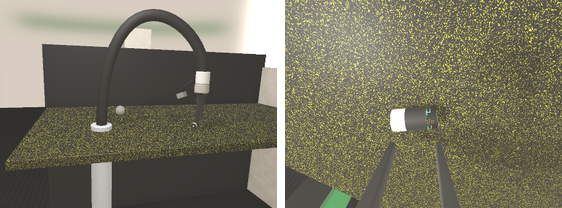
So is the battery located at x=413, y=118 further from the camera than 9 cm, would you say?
yes
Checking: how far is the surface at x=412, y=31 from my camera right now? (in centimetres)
11.1 cm
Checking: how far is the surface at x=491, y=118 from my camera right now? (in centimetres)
14.8 cm
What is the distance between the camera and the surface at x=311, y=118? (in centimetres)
14.9 cm
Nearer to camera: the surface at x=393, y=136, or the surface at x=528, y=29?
the surface at x=528, y=29
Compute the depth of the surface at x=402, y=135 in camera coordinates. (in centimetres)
15.9 cm
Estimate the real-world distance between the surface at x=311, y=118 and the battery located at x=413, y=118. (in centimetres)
13.7 cm
